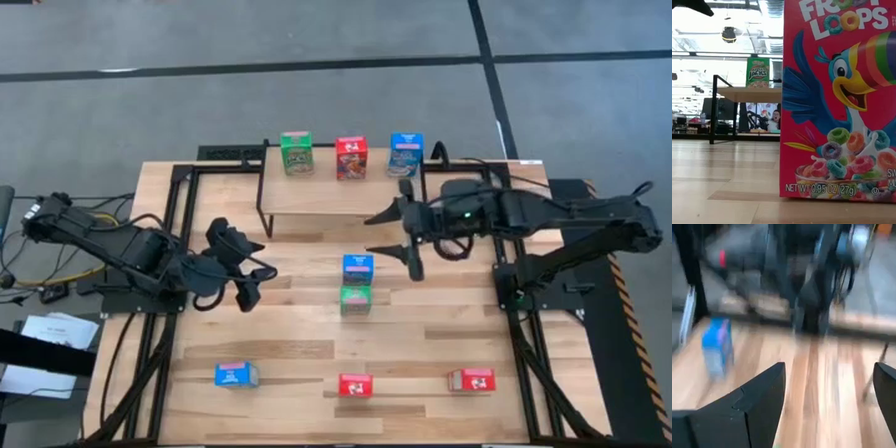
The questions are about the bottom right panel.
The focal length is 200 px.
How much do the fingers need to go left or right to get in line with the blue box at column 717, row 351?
left 22.3 cm

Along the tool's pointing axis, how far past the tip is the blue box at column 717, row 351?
31.7 cm

